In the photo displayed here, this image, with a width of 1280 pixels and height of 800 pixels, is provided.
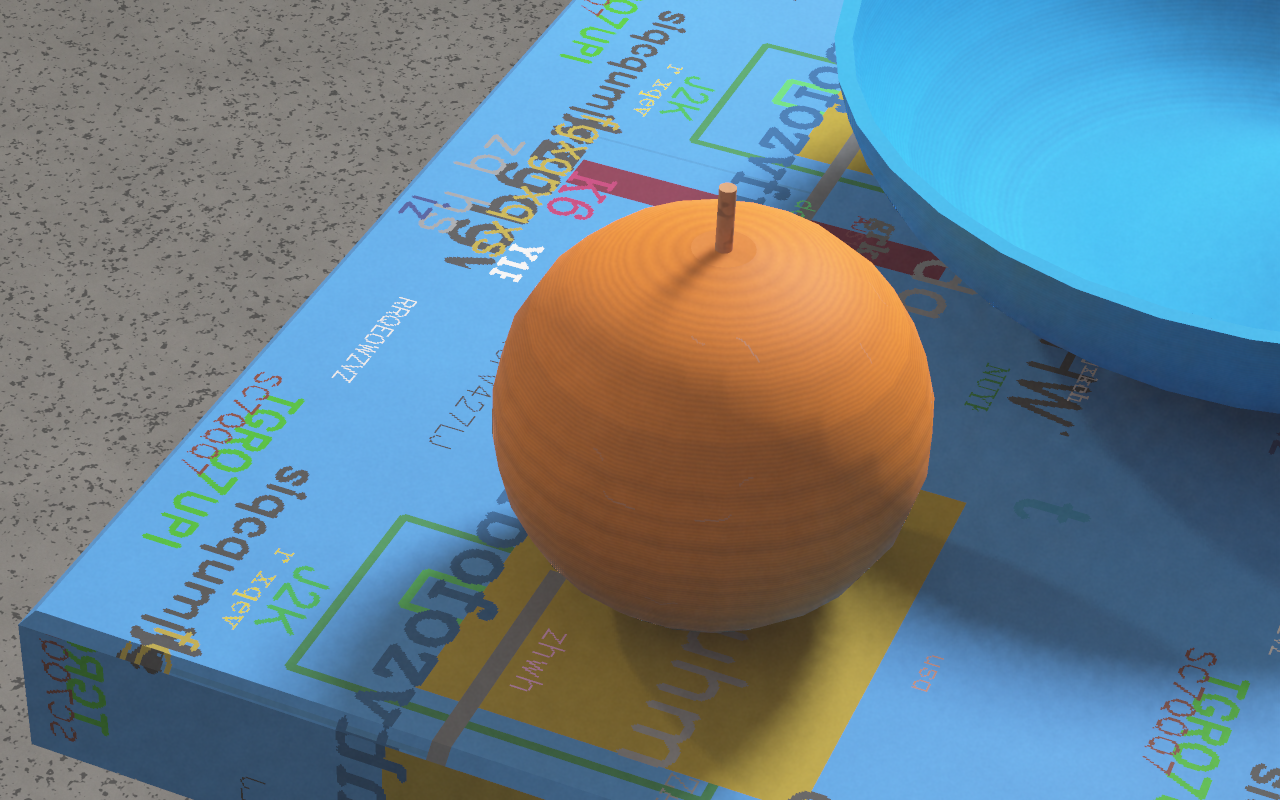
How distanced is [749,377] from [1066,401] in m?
0.101

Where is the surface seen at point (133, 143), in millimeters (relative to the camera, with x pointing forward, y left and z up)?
(1855, 304, 154)

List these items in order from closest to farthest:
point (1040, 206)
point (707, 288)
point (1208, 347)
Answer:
point (707, 288) → point (1208, 347) → point (1040, 206)

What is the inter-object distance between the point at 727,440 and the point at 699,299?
20 mm

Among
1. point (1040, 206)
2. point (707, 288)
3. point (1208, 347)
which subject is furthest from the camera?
point (1040, 206)

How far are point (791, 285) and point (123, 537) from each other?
11.3cm

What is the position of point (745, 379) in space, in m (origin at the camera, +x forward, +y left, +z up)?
(0.416, -0.014, 0.003)

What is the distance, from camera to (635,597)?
16.99 inches

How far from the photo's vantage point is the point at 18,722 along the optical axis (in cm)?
145.9

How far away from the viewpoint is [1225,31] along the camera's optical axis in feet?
1.864

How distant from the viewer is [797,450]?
1.370ft

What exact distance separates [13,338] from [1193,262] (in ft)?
4.109

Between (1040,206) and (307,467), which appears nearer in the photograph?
(307,467)

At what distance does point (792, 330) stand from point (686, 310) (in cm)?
1.5

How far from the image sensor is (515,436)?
432mm

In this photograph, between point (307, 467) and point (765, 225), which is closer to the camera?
point (765, 225)

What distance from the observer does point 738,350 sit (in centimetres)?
41.8

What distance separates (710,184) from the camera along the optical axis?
0.548 metres

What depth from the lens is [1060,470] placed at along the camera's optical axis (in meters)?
0.487

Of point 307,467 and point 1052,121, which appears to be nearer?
point 307,467

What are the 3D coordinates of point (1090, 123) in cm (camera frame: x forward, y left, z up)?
(55.5, -8.1, 5.0)

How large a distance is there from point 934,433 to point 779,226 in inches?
2.76

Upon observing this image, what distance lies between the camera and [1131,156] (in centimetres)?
54.9
